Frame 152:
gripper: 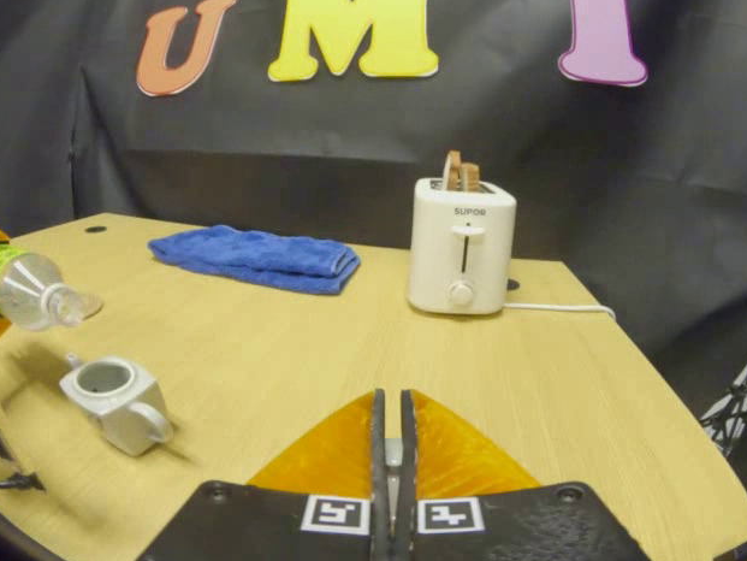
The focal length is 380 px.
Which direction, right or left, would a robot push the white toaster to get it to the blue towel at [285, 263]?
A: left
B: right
A
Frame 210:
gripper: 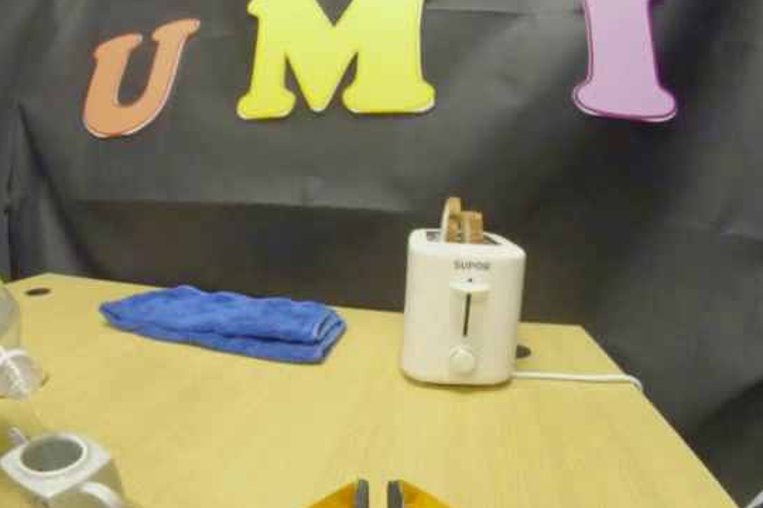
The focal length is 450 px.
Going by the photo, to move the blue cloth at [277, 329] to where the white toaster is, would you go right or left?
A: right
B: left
A
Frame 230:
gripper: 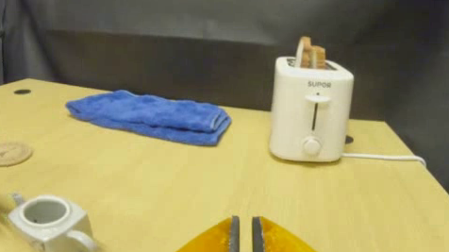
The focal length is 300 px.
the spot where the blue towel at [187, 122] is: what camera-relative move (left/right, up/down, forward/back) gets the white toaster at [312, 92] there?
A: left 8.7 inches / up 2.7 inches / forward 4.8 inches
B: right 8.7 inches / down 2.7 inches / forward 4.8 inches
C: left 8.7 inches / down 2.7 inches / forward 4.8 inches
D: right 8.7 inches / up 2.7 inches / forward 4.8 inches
C
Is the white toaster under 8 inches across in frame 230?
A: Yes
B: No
A
